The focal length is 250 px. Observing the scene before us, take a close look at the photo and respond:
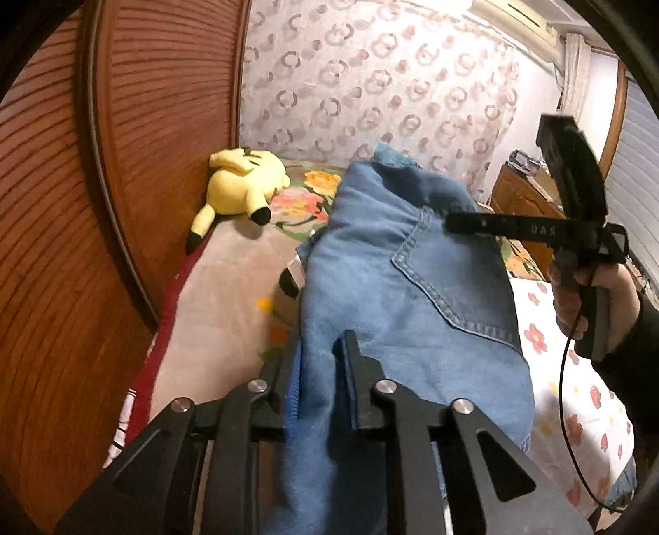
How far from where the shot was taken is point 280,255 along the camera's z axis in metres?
0.629

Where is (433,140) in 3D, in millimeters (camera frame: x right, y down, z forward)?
(871, -1092, 1663)

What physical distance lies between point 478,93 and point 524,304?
78.86 inches

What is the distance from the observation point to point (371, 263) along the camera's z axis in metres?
0.166

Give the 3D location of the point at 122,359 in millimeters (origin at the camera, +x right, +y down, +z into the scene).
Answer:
(-472, 192, 442)

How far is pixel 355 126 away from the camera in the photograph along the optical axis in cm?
165.6

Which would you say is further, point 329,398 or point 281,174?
point 281,174

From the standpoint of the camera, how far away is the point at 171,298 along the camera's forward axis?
497 mm

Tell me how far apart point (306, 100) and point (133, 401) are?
6.380ft

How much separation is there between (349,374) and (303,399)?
22mm

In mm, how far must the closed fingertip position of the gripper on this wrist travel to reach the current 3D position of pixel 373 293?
44

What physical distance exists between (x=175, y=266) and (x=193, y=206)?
0.663 feet

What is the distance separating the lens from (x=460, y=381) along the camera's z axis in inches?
4.48

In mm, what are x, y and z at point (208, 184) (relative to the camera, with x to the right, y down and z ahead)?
(-395, -325, 777)

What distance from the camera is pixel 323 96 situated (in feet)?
4.915

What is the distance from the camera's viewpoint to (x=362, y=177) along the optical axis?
0.215 m

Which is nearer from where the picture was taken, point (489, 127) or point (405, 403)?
point (405, 403)

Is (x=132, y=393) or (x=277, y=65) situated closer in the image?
(x=132, y=393)

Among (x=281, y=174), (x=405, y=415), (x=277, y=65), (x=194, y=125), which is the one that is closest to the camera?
(x=405, y=415)

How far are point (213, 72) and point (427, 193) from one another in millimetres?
809

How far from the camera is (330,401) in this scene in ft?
0.307

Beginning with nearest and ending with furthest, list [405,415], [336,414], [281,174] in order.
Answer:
[405,415], [336,414], [281,174]

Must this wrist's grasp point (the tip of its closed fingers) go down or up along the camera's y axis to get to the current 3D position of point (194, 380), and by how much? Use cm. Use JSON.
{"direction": "down", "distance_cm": 14.5}

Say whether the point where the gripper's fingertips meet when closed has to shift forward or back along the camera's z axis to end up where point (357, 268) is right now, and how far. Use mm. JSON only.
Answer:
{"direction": "forward", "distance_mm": 28}

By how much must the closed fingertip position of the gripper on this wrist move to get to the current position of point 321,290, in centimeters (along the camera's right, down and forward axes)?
(0.0, -2.8, 0.6)

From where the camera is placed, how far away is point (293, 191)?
0.933 meters

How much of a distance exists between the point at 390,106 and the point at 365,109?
194 mm
